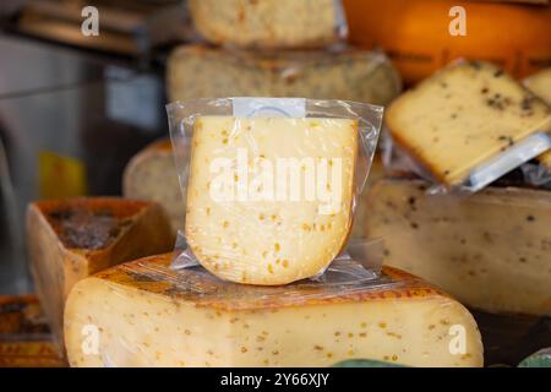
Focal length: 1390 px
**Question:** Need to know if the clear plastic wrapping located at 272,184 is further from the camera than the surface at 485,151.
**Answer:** no

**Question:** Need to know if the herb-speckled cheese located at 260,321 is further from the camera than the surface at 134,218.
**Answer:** no

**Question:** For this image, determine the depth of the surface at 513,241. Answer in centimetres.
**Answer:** The depth is 107 centimetres.

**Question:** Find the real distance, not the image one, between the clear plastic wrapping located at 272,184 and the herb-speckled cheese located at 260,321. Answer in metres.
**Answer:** 0.09 metres or so.

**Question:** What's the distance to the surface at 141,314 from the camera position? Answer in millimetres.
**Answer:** 893 millimetres, roughly.

